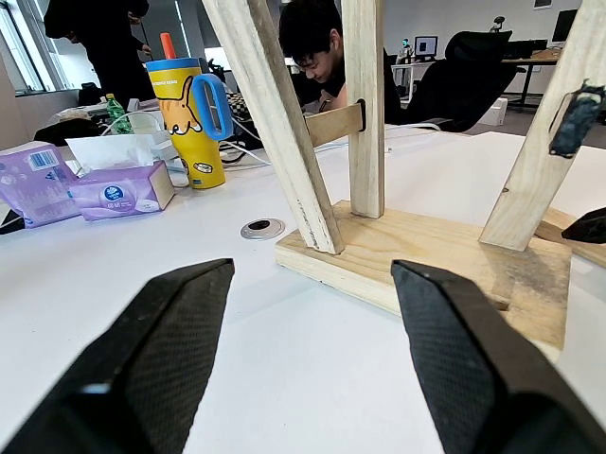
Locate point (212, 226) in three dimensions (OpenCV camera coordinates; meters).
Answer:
(-0.137, -0.030, 0.407)

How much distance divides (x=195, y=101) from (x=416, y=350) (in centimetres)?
53.1

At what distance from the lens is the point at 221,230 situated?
39.2 centimetres

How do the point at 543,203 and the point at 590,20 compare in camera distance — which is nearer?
the point at 590,20

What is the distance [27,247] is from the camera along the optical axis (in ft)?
1.328

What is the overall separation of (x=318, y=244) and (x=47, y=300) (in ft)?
0.932

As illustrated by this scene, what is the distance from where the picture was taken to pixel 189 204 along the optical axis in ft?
1.595

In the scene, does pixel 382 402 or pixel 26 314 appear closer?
pixel 382 402

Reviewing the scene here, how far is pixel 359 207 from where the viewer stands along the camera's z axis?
0.311m

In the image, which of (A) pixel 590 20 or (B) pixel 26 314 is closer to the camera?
(A) pixel 590 20

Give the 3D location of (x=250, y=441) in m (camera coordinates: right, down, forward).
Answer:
(-0.033, 0.109, 0.163)

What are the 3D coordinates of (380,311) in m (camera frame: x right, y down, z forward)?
(0.059, 0.053, 0.236)

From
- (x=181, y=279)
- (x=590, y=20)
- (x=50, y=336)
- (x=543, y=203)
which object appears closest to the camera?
(x=181, y=279)

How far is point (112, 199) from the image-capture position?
1.479ft

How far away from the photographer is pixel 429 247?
0.237 meters

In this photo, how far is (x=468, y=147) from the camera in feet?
1.998

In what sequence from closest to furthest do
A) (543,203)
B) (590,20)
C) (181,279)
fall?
1. (181,279)
2. (590,20)
3. (543,203)

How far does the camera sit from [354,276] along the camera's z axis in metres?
0.240

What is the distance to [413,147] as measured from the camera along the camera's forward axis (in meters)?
0.655

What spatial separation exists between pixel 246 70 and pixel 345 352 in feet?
0.648

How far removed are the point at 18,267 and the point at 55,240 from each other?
2.63 inches

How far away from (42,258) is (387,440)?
0.454 m

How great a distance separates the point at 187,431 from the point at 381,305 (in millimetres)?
187
